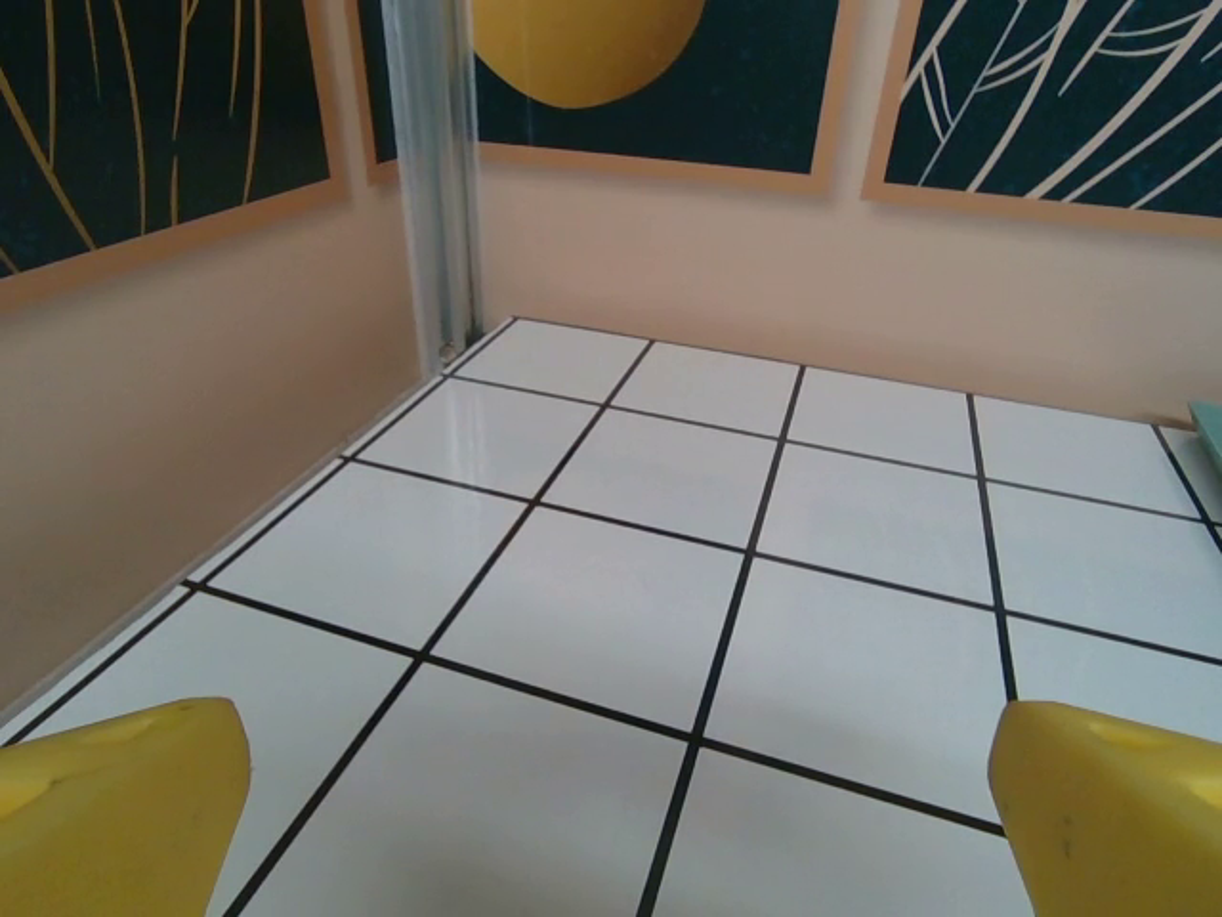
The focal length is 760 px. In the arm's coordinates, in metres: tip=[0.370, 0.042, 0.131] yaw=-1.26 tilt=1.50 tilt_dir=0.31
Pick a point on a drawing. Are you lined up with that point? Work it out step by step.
Drawing: pixel (1037, 106)
Going straight down, the gripper lands: below the image
Gap right in the image ≈ 0.220 m
Gap up in the image ≈ 0.368 m
Image right, in the arm's axes = (cos(yaw), sin(yaw)) = (cos(-1.26), sin(-1.26)) = (0.306, -0.952)
Image up, in the arm's axes = (-sin(yaw), cos(yaw)) = (0.952, 0.306)
Move = gap right × image right + gap up × image up = 0.220 × (0.306, -0.952) + 0.368 × (0.952, 0.306) = (0.418, -0.097) m
Goal = tip + move = (0.370, 0.042) + (0.418, -0.097) = (0.788, -0.055) m
Distance to move = √(0.418² + (-0.097)²) = 0.429 m
Lined up (within 0.02 m)? 0.429 ≥ 0.02, so no
